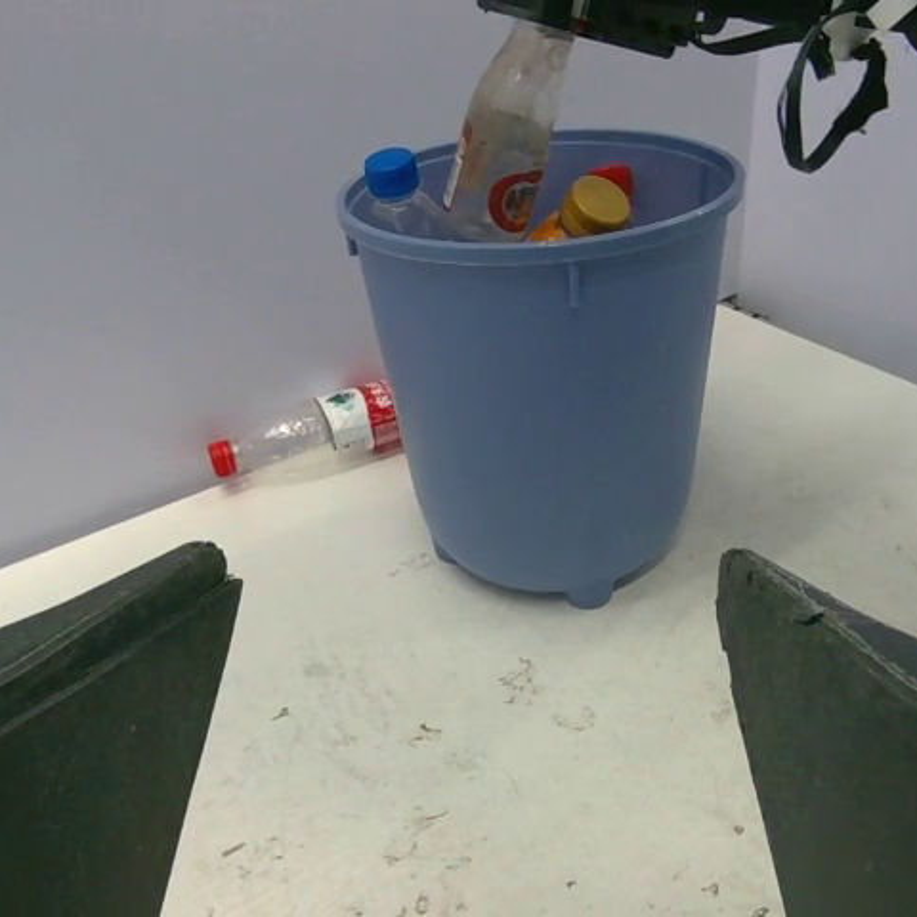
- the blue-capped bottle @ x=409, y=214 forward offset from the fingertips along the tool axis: 335 mm.
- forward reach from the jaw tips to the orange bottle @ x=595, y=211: 348 mm.
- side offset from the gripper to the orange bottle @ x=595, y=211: Right 59 mm.
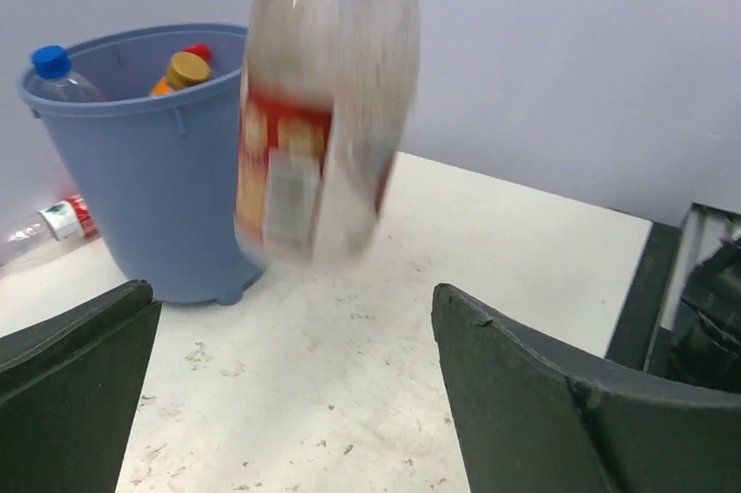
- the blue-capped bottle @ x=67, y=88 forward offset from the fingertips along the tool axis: 291 mm.
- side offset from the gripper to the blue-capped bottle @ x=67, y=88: Left 216 mm.
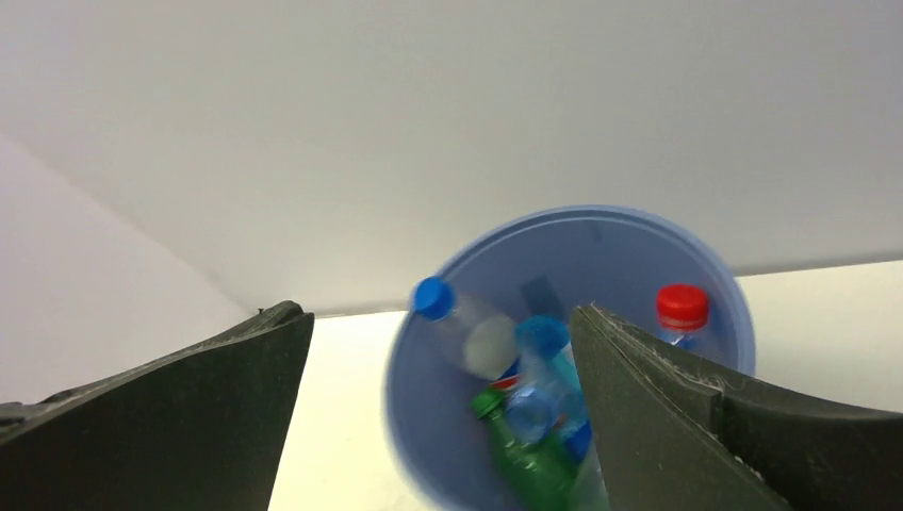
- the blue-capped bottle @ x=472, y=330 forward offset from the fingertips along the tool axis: 120 mm.
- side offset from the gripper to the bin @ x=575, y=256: Right 109 mm.
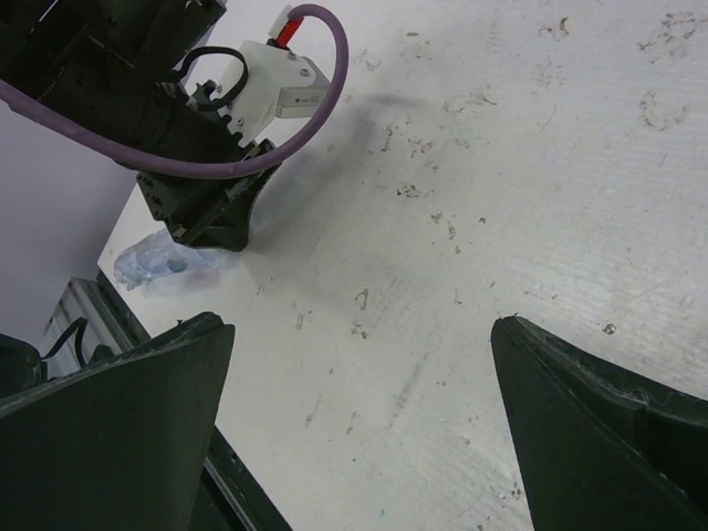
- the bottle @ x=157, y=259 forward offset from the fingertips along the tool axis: 211 mm.
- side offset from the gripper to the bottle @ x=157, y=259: Left 196 mm.
